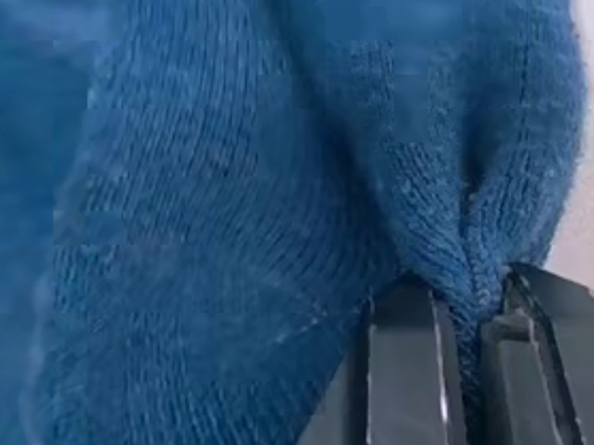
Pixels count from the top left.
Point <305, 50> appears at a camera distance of 0.103m.
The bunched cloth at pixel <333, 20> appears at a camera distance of 0.102m.
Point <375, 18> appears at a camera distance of 0.101m.
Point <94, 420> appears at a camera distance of 0.088m.
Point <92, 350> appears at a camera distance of 0.091m.
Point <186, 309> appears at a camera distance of 0.095m.
